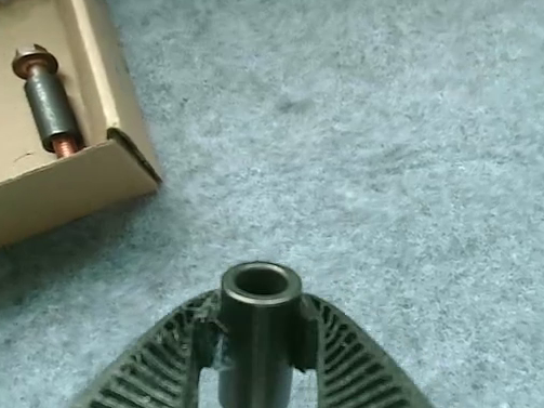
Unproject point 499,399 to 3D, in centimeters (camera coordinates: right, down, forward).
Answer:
(8.7, 7.5, 18.3)

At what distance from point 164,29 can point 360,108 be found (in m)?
0.109

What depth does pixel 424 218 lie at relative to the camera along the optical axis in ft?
0.684

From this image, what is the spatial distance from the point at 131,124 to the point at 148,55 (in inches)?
2.66

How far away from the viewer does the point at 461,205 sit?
20.9 centimetres

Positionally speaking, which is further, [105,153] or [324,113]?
[324,113]

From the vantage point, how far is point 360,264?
20.5 centimetres

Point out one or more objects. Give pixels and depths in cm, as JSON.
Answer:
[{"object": "black sleeve", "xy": [256, 334], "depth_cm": 11.1}, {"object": "box", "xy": [49, 196], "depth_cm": 19.7}]

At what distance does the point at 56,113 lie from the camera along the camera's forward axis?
8.80 inches

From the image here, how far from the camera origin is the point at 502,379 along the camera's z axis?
18.5 cm

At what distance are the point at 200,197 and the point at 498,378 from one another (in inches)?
5.64

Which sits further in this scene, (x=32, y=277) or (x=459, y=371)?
(x=32, y=277)

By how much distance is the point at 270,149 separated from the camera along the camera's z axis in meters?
0.226

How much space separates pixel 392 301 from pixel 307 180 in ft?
0.211

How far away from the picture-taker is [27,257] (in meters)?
0.221

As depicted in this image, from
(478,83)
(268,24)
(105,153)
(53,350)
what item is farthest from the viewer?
(268,24)

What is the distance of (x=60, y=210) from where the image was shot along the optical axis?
0.211 m

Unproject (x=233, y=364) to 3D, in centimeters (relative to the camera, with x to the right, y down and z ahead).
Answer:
(-0.9, 3.8, 11.6)
